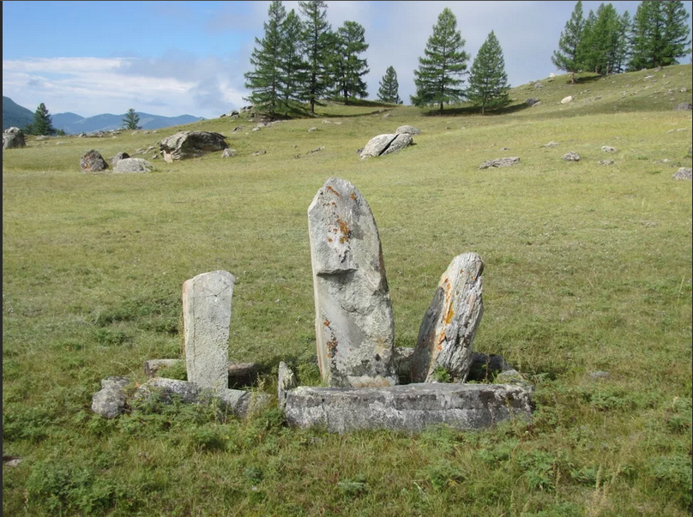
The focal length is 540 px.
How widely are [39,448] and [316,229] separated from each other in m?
4.20

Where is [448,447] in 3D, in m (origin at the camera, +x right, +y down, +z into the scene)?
(1.13, 2.09, 5.95)

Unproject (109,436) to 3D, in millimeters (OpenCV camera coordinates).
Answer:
(-2762, 2078, 6277)

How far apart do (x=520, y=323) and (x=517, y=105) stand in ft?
216

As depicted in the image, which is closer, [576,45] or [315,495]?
[315,495]

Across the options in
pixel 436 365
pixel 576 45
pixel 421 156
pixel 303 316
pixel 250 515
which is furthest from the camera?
pixel 576 45

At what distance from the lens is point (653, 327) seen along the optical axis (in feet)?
33.1

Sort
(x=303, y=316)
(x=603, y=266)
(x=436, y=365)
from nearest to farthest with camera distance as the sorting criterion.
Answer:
1. (x=436, y=365)
2. (x=303, y=316)
3. (x=603, y=266)

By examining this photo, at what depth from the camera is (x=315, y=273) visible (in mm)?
7598

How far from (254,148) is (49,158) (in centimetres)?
1680

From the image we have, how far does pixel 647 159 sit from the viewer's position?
1093 inches

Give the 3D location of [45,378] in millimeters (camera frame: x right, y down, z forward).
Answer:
(-4412, 1757, 7887)

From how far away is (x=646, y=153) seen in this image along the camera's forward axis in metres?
28.6

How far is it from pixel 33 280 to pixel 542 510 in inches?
517

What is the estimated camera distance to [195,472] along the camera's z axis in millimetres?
5559

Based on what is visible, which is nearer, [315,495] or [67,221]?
[315,495]

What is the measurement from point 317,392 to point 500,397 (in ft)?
7.38

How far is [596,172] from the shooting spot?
27250mm

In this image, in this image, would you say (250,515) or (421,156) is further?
(421,156)

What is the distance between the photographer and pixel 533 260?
15453 mm

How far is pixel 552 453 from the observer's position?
5766 millimetres

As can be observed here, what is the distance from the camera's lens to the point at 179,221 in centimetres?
2261

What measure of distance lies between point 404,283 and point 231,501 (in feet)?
29.4
